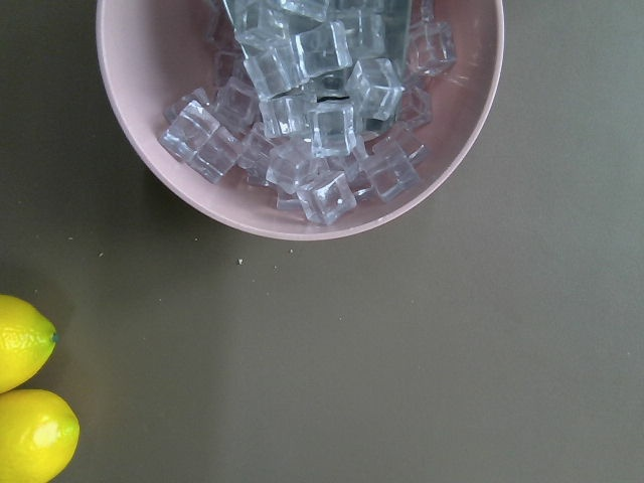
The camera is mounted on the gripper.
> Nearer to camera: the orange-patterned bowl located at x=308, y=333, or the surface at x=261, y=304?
not visible
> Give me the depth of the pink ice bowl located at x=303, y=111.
approx. 243 mm
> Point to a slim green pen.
no slim green pen in this image
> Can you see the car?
no
